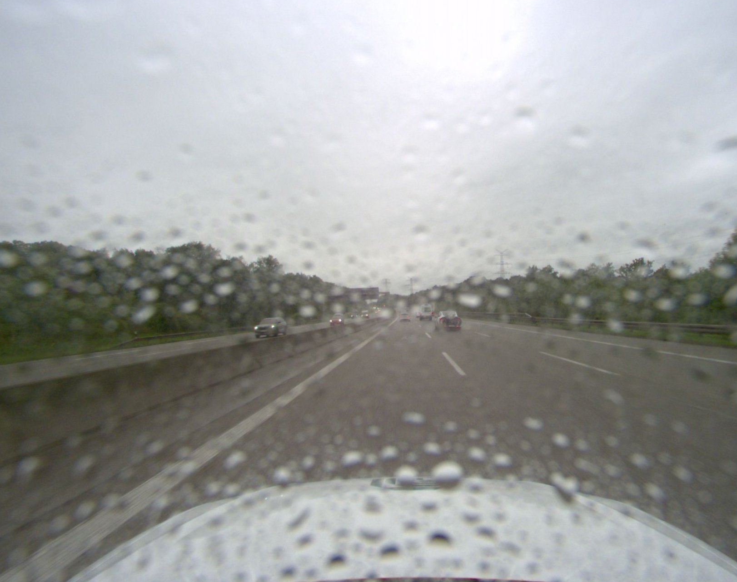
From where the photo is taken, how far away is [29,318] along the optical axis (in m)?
33.7

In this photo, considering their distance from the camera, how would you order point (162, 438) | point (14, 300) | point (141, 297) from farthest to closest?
1. point (141, 297)
2. point (14, 300)
3. point (162, 438)

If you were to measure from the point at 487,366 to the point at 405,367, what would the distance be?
2251 millimetres

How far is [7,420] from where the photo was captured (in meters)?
5.23

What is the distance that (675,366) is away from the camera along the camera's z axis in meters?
10.6

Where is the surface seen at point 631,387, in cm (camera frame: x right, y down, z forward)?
(507, 184, 801)

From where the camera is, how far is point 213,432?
5.84 meters

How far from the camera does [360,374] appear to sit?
10.9 metres

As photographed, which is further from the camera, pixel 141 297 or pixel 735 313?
pixel 141 297

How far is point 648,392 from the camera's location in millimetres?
7506

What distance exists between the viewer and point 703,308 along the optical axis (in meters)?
23.4

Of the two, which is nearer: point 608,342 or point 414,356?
point 414,356

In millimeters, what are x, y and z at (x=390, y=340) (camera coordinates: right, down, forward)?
(1283, 2686, 23712)

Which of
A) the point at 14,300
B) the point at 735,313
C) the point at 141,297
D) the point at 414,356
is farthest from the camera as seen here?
the point at 141,297

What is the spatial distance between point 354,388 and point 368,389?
12.9 inches

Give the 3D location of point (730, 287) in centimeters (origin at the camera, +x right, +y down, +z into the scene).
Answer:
(1894, -19, 2158)

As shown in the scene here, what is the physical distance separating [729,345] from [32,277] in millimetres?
49885

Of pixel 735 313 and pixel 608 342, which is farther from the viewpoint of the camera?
pixel 735 313

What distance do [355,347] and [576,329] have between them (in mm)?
18679

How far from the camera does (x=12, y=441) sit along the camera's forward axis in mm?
5186

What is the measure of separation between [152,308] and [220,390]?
45.4m

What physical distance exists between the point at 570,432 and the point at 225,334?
52856mm

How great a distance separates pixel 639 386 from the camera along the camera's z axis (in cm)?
806
